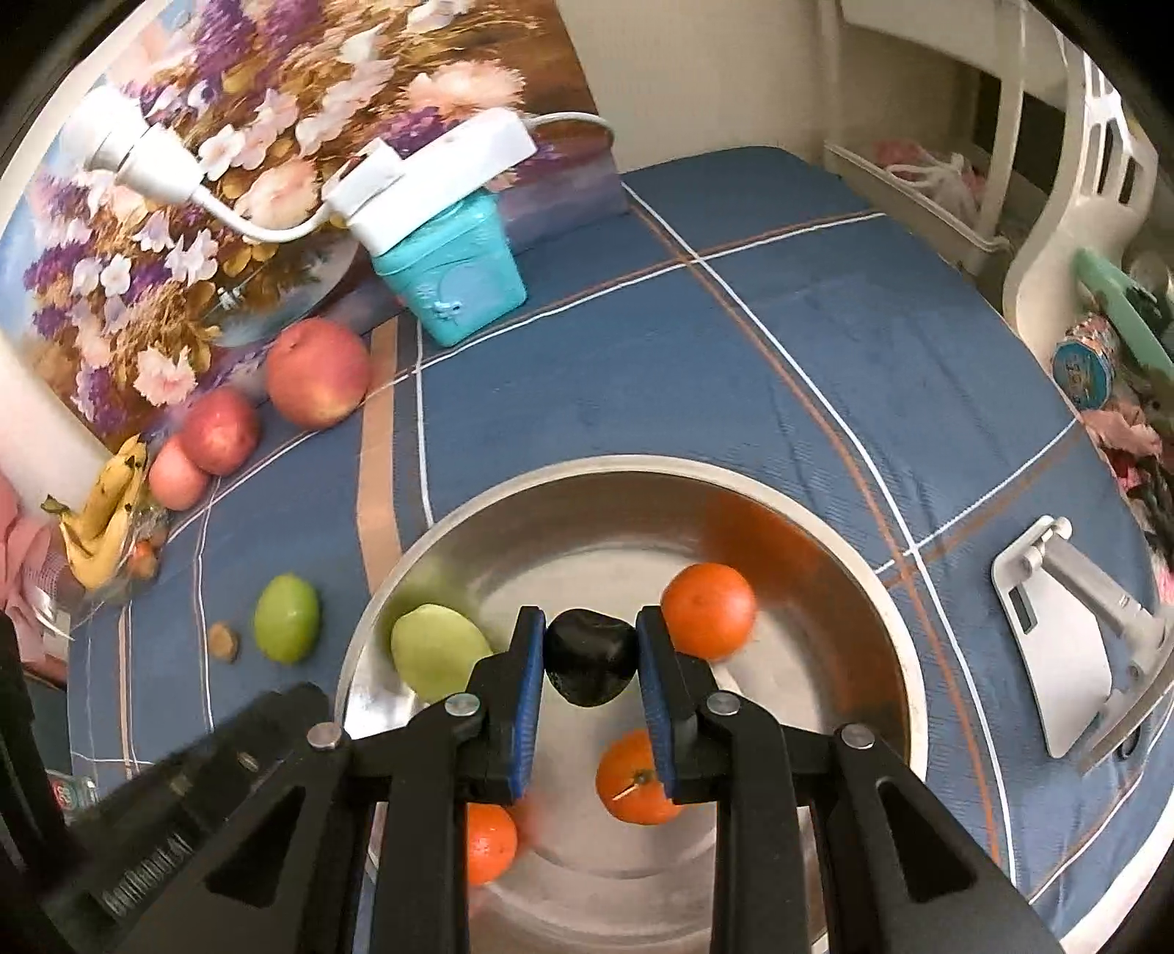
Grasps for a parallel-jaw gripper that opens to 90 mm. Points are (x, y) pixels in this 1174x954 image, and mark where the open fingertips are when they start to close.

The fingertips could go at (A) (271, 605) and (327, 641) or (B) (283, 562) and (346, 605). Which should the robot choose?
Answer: A

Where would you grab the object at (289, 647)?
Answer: [[285, 680], [311, 566]]

